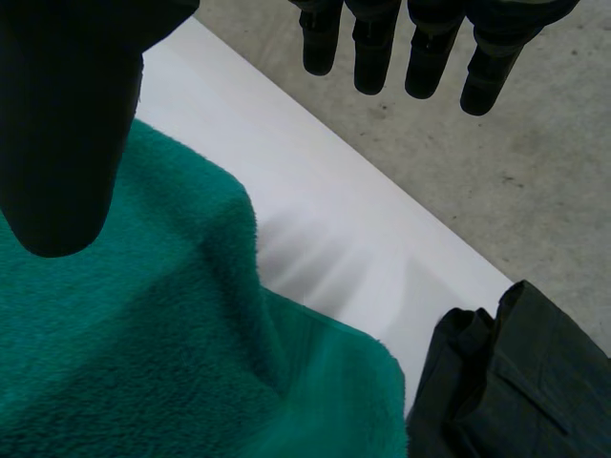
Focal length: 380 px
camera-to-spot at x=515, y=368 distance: 0.249 m
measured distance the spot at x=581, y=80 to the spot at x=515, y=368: 0.389 m
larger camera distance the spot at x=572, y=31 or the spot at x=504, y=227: the spot at x=504, y=227
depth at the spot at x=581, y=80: 0.449 m
